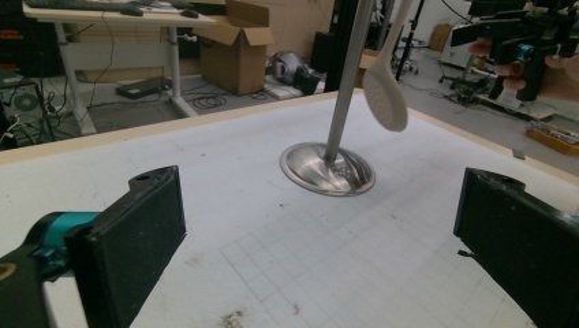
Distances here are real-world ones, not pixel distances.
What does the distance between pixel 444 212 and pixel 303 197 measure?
0.200 metres

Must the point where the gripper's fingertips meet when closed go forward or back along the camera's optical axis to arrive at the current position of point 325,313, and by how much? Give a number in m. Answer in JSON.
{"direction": "forward", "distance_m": 0.146}

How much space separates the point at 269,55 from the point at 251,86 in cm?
76.1

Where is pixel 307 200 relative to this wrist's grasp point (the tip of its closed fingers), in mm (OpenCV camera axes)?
(14, 40, 278)

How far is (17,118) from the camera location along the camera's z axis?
1286 millimetres

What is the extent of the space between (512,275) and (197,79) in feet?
9.076

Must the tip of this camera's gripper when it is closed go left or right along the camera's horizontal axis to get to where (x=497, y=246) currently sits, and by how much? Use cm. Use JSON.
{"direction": "right", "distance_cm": 4.2}

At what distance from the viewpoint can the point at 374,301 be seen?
27.7 cm

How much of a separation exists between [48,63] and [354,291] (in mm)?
2537

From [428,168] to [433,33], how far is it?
16.501 ft

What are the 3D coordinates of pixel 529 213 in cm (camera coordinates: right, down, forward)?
(5.3, 1.1, 6.5)

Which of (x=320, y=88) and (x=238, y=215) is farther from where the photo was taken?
(x=320, y=88)

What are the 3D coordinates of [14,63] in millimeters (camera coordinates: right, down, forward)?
(-1780, -649, 1906)

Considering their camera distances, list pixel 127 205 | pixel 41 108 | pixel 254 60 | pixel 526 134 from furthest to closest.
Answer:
1. pixel 526 134
2. pixel 254 60
3. pixel 41 108
4. pixel 127 205

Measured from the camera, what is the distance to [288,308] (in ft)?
0.850

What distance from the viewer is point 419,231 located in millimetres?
370

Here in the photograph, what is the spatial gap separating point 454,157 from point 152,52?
6.154ft

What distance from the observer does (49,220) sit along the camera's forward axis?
0.065 metres

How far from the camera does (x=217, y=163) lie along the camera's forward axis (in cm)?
43.5

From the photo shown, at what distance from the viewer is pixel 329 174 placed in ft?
1.454

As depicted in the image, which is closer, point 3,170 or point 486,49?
point 3,170

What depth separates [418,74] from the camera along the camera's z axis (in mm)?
3943

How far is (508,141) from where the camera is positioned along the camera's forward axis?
2.405m

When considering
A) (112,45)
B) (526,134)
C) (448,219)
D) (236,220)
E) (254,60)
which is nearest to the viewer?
(236,220)

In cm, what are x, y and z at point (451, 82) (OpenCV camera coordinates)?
(203.1, -102.1, 370.4)

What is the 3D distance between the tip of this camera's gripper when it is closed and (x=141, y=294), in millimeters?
68
